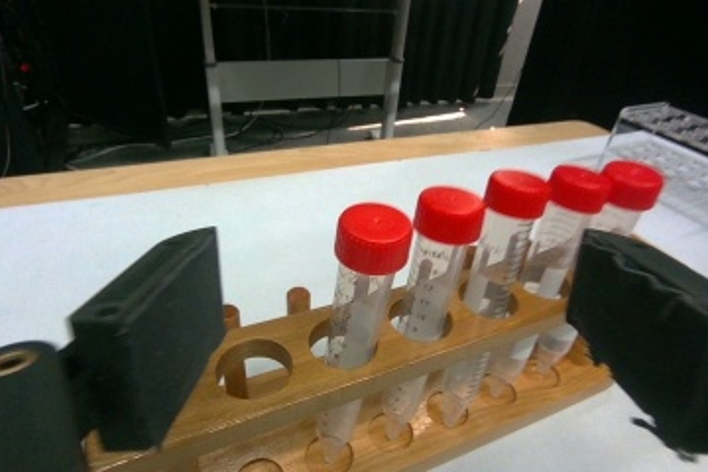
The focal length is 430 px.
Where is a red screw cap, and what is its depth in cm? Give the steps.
Pixel: (636, 177)
Edges: (612, 185), (661, 185)
Apparent size = 661 - 612 = 49 px
Real size ≈ 1.7 cm
Distance from the camera = focal length × real size / apparent size = 430 × 1.7 / 49 = 14.9 cm
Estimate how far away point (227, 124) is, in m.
2.046
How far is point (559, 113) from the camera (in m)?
1.377
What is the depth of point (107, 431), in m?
0.067
